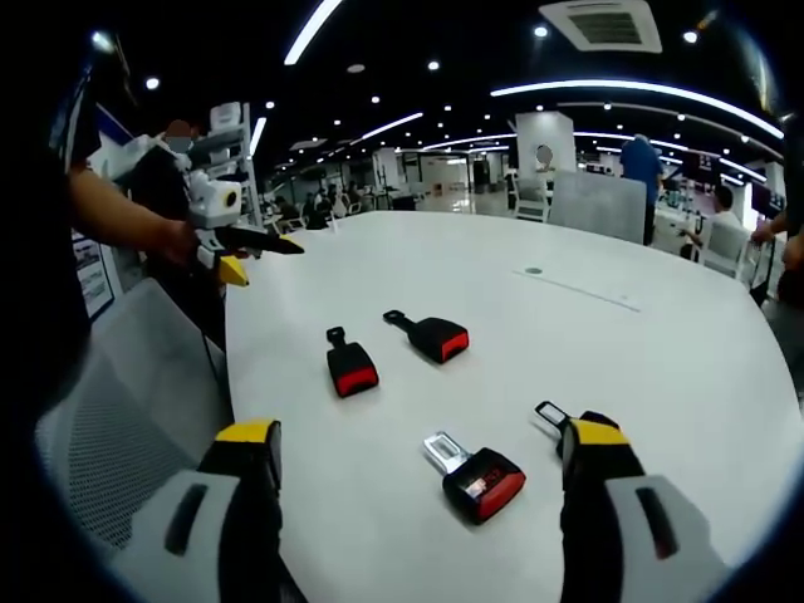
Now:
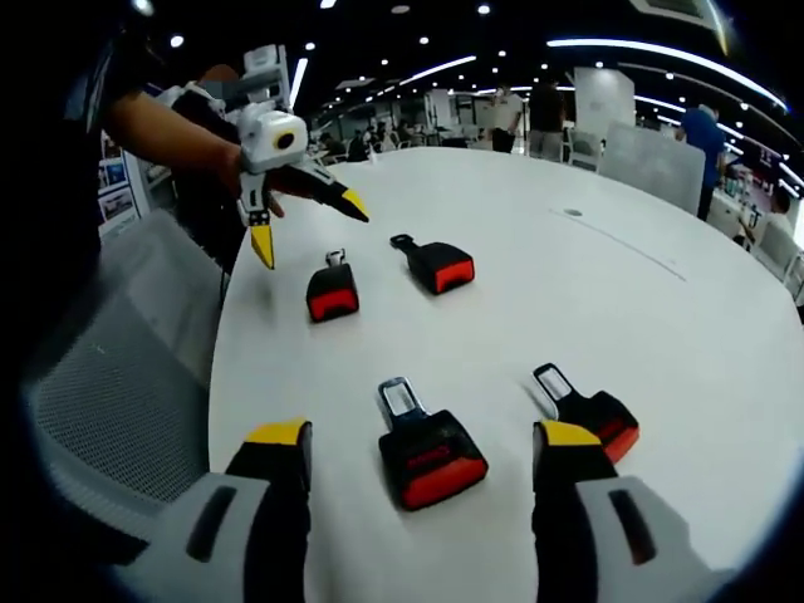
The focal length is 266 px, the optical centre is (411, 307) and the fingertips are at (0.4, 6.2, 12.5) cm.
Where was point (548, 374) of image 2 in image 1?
[546, 409]
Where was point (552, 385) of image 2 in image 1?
[551, 416]
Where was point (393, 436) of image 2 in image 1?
[451, 475]
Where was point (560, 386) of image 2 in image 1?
[557, 415]
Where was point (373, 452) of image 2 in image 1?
[438, 492]
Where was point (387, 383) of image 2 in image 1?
[429, 438]
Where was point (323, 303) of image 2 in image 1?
[348, 381]
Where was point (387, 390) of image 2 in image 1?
[430, 443]
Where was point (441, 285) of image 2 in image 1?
[445, 355]
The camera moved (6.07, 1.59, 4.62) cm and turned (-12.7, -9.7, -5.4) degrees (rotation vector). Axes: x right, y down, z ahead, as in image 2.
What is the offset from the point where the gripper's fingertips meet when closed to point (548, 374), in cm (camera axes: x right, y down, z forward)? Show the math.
In image 1: (546, 409)
Lens distortion: too large to triangulate
Estimated depth ≈ 15.7 cm
Right of the camera ≈ 9.2 cm
Down from the camera ≈ 4.5 cm
From the fingertips = (right, down, depth) - fingertips = (9.2, 4.5, 15.7) - (0.4, 6.2, 12.5) = (8.8, -1.7, 3.2) cm
Would the fingertips close on that exact spot? no
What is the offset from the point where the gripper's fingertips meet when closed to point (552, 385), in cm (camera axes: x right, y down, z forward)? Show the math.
In image 1: (551, 416)
Lens distortion: too large to triangulate
Estimated depth ≈ 15.2 cm
Right of the camera ≈ 9.3 cm
Down from the camera ≈ 5.1 cm
From the fingertips = (right, down, depth) - fingertips = (9.3, 5.1, 15.2) - (0.4, 6.2, 12.5) = (8.9, -1.1, 2.7) cm
Would the fingertips close on that exact spot? no
